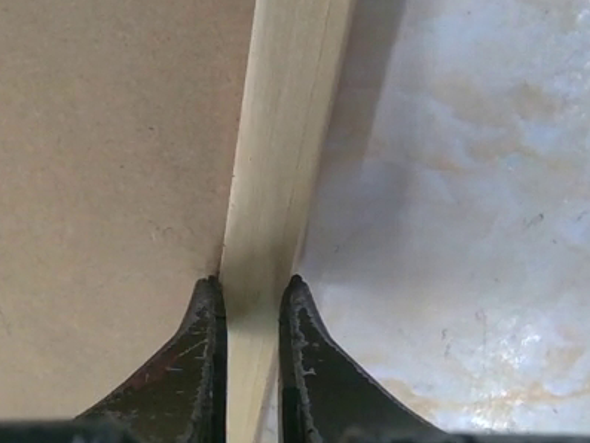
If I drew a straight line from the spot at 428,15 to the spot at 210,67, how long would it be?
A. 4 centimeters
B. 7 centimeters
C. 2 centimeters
A. 4 centimeters

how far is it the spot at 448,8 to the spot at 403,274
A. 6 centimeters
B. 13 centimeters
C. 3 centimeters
A. 6 centimeters

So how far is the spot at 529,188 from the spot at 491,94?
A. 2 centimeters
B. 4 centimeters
A. 2 centimeters

